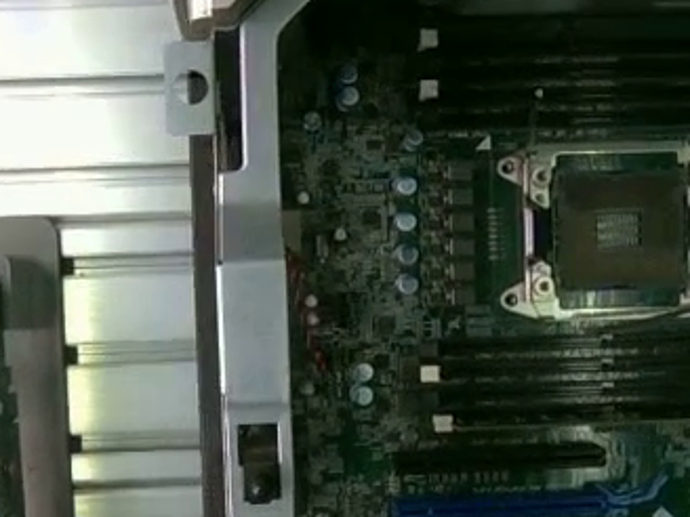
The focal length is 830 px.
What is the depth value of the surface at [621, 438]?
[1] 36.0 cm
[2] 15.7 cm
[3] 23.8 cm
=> 1
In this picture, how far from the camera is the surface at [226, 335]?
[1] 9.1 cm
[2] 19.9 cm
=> 2
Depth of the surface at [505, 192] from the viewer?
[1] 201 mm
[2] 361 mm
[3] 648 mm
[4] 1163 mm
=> 2
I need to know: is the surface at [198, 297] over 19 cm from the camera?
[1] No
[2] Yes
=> 2
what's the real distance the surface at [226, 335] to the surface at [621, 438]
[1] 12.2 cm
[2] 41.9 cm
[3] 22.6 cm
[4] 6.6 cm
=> 3
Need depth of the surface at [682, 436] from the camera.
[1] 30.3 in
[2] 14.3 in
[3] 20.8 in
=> 2
